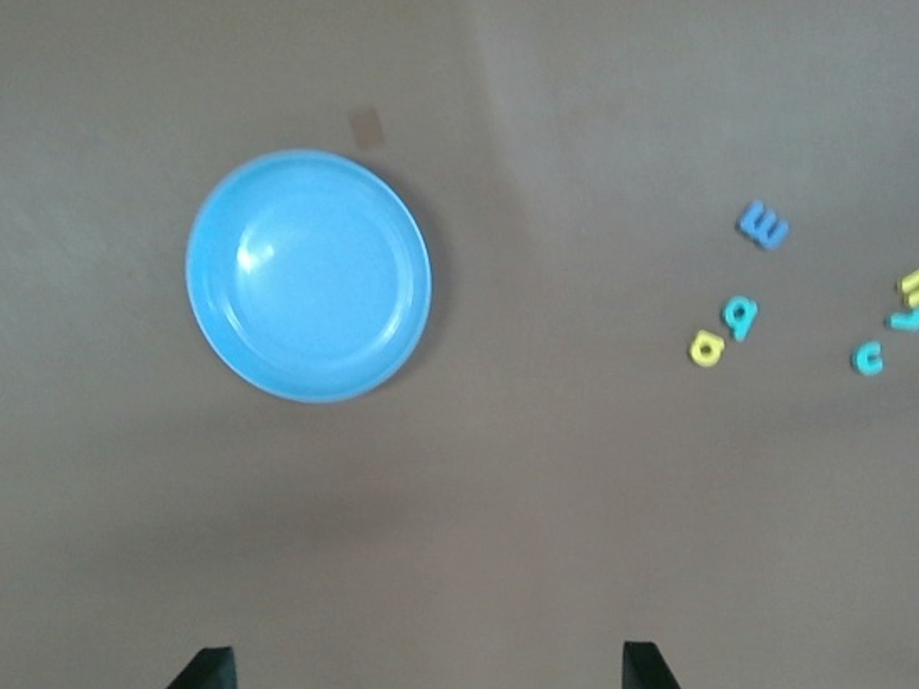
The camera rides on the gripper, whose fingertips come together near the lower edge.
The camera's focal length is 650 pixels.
Is the blue plate near (308, 274) positioned less than 70 centimeters from the arm's fingertips? yes
